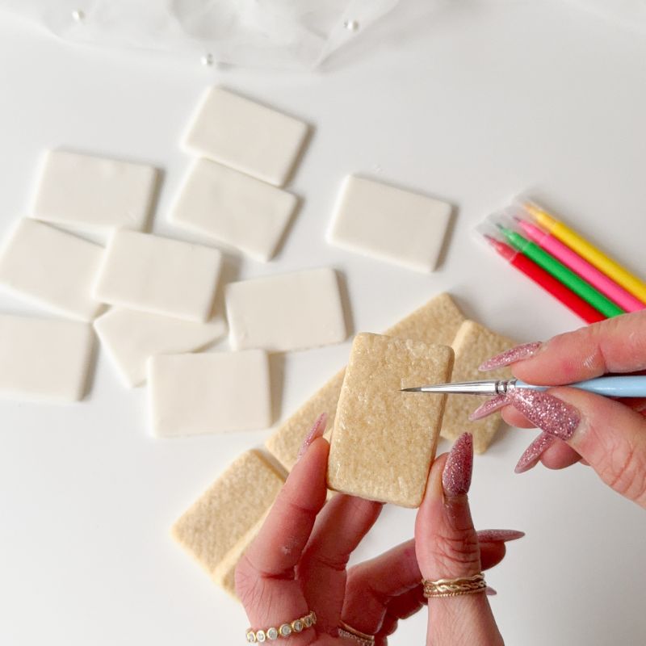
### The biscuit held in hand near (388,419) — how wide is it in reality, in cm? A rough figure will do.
~3 cm

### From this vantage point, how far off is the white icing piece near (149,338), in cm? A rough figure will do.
~40 cm

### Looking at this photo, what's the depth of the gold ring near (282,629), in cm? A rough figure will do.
~30 cm

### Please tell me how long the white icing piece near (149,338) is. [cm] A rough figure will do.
~5 cm

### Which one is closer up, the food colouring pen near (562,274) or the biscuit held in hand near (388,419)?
the biscuit held in hand

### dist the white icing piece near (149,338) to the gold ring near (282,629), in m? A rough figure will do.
~0.14 m

